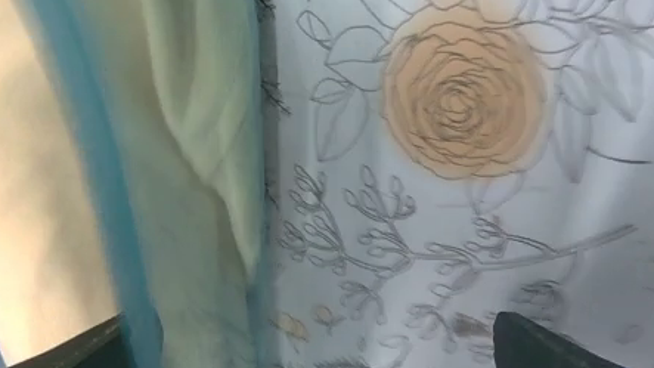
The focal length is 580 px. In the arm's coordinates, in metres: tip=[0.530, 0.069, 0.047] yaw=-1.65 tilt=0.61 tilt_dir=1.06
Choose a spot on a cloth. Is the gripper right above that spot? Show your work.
Cloth: pixel (545, 118)
Spot straight below the gripper: (379, 264)
Gap right in the picture ≈ 0.037 m
Gap up in the picture ≈ 0.054 m
Picture right, in the arm's axes = (cos(yaw), sin(yaw)) = (cos(-1.65), sin(-1.65)) = (-0.079, -0.997)
Picture up, in the arm's axes = (-sin(yaw), cos(yaw)) = (0.997, -0.079)
Move = gap right · picture right + gap up · picture up = 0.037 · (-0.079, -0.997) + 0.054 · (0.997, -0.079) = (0.051, -0.041) m
Target = tip + move = (0.530, 0.069) + (0.051, -0.041) = (0.581, 0.028) m
Distance to move = √(0.051² + (-0.041)²) = 0.065 m
Lined up (within 0.02 m)? 0.065 ≥ 0.02, so no
